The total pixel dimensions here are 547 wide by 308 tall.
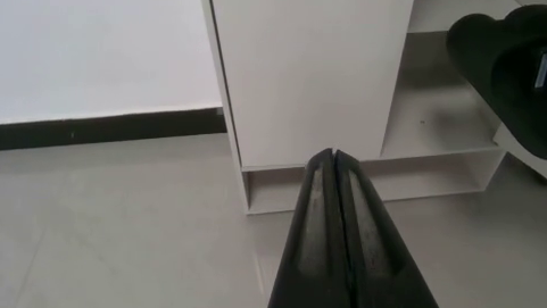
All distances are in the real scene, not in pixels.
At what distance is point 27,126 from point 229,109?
46.7cm

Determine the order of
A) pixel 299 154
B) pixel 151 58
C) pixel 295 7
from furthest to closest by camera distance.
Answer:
pixel 151 58
pixel 299 154
pixel 295 7

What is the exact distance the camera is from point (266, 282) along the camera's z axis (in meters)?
0.545

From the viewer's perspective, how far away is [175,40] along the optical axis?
62.8 cm

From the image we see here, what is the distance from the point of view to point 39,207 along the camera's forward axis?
65.8 cm

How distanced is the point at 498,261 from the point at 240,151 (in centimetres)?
43.4

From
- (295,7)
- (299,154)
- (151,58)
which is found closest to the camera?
(295,7)

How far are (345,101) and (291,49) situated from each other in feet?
0.324

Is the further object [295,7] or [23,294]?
[23,294]

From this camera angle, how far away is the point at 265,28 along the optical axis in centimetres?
39.0

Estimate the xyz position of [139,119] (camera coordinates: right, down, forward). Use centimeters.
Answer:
(-24.7, -6.2, 71.5)

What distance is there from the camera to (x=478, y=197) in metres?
0.626

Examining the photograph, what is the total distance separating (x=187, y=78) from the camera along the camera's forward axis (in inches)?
26.61

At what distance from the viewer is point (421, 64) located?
670mm

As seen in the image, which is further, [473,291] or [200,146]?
[200,146]

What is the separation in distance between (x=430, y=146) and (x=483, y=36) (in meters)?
0.249

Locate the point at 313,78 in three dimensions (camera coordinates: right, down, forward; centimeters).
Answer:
(4.7, -8.6, 43.4)

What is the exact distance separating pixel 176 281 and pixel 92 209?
0.209 m

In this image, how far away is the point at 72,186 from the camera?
682 mm

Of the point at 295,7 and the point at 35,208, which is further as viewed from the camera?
the point at 35,208

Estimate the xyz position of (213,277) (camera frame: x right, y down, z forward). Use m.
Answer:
(-0.090, 0.185, 0.554)

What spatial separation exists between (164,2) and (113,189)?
32.3cm

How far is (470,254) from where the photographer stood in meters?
0.558
